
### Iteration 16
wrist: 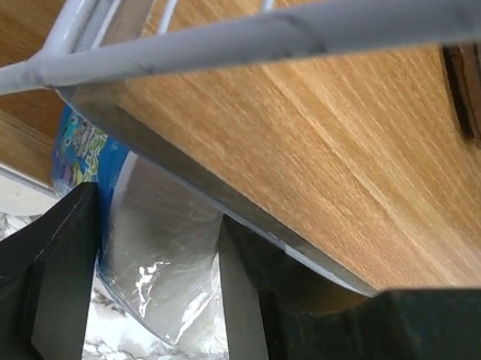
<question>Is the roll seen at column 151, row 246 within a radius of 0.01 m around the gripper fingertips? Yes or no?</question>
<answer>No</answer>

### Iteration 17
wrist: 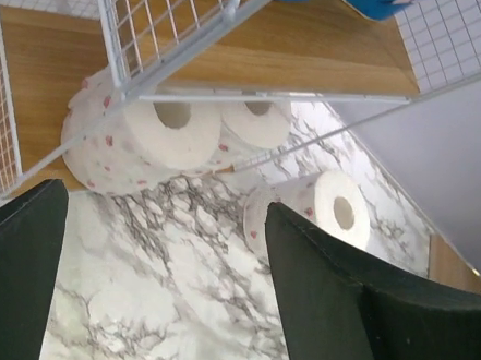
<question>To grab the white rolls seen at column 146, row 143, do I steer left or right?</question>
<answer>Left</answer>
